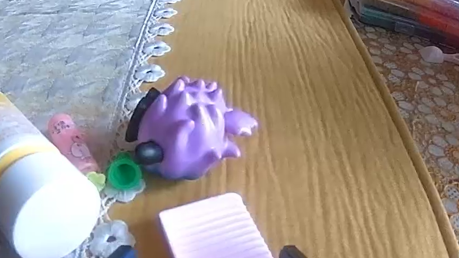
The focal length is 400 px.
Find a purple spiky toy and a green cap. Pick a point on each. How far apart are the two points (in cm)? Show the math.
Purple spiky toy: pixel (193, 135), depth: about 17.7 cm
Green cap: pixel (124, 172), depth: about 19.7 cm
Offset across the image: about 4.0 cm
Depth offset = 19.7 - 17.7 = 2.0 cm
Distance = sqrt(offset across the image^2 + depth offset^2) = sqrt(4.0^2 + 2.0^2) = 4.5 cm
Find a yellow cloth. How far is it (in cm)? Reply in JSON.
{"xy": [299, 66], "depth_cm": 29.0}
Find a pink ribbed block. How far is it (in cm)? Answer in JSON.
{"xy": [217, 243], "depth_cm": 16.9}
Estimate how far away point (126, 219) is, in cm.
18.8
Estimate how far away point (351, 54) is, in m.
0.306
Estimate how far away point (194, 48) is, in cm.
30.5
